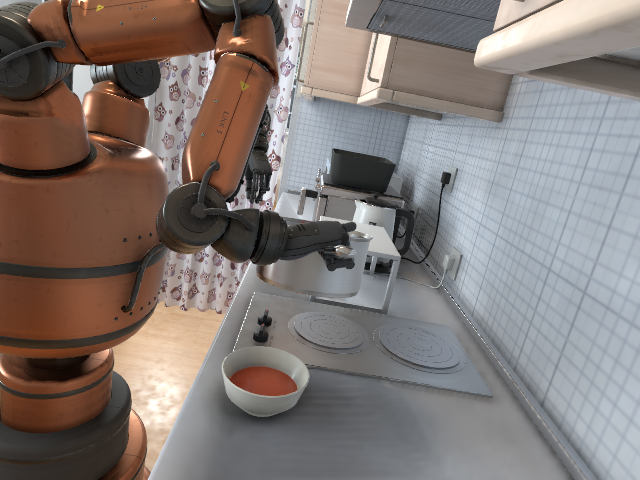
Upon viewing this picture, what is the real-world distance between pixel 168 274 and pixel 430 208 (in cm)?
170.5

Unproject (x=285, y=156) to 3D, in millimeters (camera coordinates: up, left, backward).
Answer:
(468, 193, -2460)

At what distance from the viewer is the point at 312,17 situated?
2.26m

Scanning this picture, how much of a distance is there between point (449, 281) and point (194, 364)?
1.46m

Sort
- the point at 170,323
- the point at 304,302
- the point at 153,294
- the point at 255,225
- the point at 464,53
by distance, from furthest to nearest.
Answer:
the point at 170,323 → the point at 464,53 → the point at 304,302 → the point at 153,294 → the point at 255,225

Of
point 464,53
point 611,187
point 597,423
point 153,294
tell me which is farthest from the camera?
point 464,53

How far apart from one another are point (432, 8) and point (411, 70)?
39.5 centimetres

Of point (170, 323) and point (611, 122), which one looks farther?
point (170, 323)

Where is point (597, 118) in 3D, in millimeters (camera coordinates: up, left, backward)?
(219, -500, -790)

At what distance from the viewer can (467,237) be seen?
129.1cm

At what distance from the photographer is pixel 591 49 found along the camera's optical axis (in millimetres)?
293

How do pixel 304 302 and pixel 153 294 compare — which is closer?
pixel 153 294

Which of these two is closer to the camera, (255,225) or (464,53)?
(255,225)

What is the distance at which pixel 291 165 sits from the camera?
8.104ft

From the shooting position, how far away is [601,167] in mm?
756

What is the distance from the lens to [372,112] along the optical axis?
94.27 inches

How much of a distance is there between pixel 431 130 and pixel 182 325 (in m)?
1.77

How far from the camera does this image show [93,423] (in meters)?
0.93

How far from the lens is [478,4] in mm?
702

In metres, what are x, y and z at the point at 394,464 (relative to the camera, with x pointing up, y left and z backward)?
(-0.316, -0.105, -0.618)

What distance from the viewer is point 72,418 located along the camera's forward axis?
0.90 metres

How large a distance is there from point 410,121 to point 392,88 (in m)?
1.25

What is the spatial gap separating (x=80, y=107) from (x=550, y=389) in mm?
930
